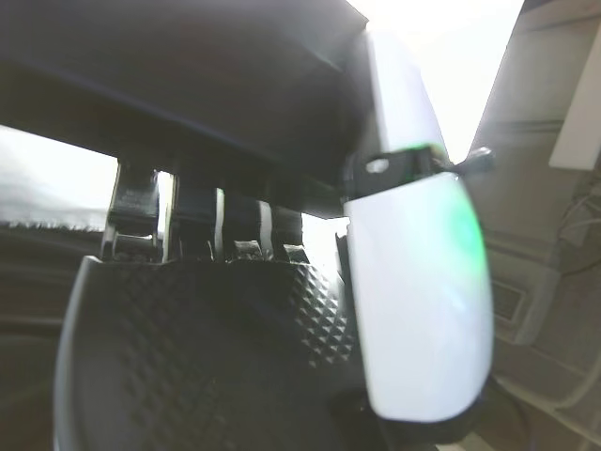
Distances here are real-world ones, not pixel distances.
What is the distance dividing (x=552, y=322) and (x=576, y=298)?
186mm

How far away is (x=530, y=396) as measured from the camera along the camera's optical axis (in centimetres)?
182.1

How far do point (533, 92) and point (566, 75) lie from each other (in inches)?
6.27

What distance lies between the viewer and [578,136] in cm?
151.1

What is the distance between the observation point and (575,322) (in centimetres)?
172.4

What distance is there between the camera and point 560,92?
155.9 centimetres

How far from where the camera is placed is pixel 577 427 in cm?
169.6

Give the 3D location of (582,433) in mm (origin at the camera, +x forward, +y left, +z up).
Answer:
(1679, -1527, -1040)

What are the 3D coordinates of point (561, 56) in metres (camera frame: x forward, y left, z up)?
(1.558, -1.299, 0.990)

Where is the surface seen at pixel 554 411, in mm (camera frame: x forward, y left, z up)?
(1758, -1419, -946)

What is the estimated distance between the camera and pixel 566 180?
157.2 cm

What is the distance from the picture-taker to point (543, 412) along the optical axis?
1.79m

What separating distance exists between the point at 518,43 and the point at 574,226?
1.04 m

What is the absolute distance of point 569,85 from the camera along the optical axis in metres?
1.54

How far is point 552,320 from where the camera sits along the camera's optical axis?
1776mm
